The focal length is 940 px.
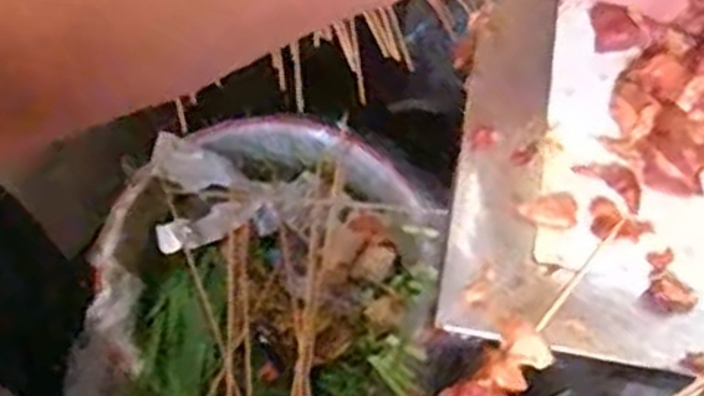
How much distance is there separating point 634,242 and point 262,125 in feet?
1.20

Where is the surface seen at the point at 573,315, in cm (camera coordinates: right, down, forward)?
(9.3, 5.0, 40.0)

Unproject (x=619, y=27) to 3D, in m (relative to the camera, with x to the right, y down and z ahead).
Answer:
(0.130, -0.083, 0.464)

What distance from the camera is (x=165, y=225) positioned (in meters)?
0.69

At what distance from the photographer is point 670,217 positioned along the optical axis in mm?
422

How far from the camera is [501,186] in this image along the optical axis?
0.43 metres

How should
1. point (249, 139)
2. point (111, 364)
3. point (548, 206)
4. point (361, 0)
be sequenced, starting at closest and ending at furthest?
1. point (361, 0)
2. point (548, 206)
3. point (111, 364)
4. point (249, 139)

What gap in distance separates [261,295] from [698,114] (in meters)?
0.34

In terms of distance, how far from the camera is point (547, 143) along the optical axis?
17.30 inches

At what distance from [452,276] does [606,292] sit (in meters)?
0.07

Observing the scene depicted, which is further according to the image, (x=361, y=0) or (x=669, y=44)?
(x=669, y=44)

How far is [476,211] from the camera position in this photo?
421 mm

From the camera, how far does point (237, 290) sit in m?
0.65

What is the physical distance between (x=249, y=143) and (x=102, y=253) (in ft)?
0.46

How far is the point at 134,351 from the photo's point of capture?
0.64m

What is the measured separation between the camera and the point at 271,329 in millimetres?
651

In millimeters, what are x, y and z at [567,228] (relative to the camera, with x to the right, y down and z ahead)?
(95, 14, 420)

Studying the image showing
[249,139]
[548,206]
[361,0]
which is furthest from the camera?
[249,139]

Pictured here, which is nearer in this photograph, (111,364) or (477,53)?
(477,53)

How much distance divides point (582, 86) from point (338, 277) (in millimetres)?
293

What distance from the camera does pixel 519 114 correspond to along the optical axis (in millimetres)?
444

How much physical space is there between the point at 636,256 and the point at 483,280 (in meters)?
0.07

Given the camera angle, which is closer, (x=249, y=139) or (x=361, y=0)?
(x=361, y=0)
